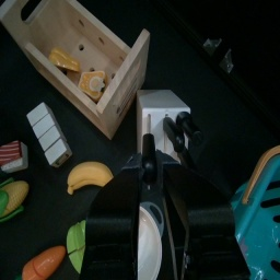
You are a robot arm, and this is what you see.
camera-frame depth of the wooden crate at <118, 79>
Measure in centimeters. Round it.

About 26cm.

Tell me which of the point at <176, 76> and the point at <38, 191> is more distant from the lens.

The point at <176, 76>.

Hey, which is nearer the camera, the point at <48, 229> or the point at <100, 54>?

The point at <48, 229>.

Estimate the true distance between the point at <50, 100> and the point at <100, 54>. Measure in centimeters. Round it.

About 14cm.

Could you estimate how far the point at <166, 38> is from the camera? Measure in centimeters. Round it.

About 43cm.

